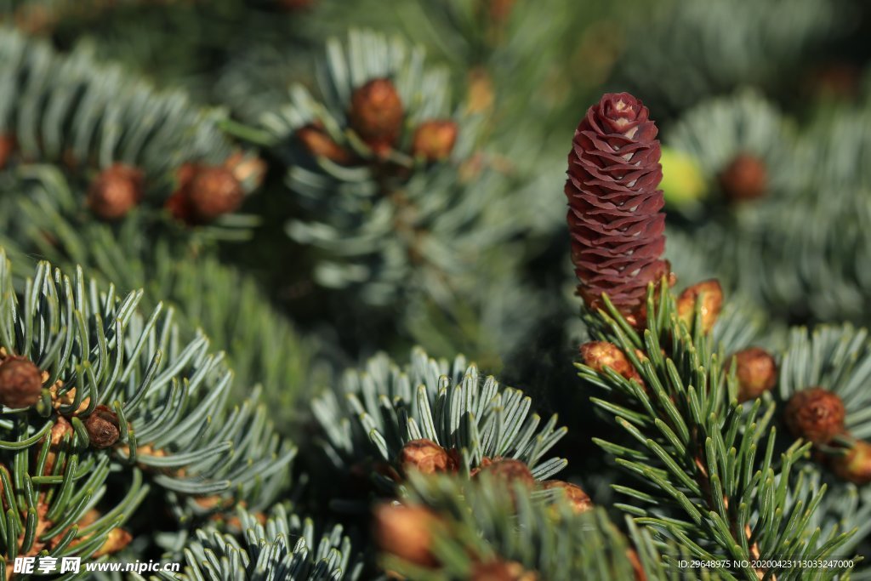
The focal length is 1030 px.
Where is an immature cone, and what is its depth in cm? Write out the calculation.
Pixel: (616, 203)
Endpoints: (614, 93), (623, 313)
Span in the image = sqrt((623 - 614)**2 + (313 - 93)**2) = 220 px
Real span ~ 3.9 cm
Depth = focal length * real span / span in the image = 1030 * 3.9 / 220 = 18.3 cm
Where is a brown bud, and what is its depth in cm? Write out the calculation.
Pixel: (377, 114)
Endpoints: (372, 80), (382, 153)
Span in the image = sqrt((382 - 372)**2 + (153 - 80)**2) = 74 px
Real span ~ 1.6 cm
Depth = focal length * real span / span in the image = 1030 * 1.6 / 74 = 22.3 cm
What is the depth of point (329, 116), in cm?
22.6
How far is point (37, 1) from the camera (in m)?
0.271
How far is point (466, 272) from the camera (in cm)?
25.4
